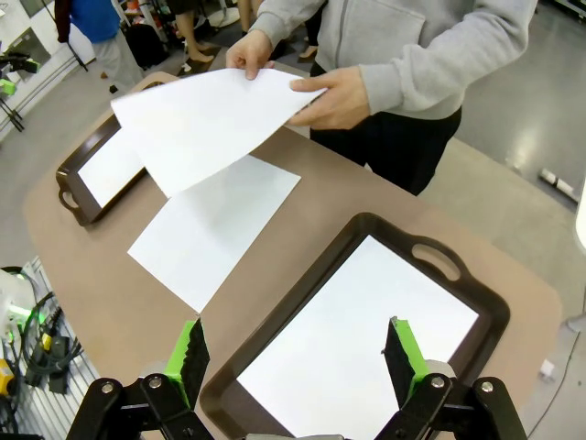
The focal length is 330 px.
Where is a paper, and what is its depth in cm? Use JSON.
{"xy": [192, 245], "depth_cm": 56.3}
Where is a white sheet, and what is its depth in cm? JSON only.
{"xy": [320, 378], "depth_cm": 42.4}
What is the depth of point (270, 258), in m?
0.528
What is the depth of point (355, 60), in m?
0.544
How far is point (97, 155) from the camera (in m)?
0.729
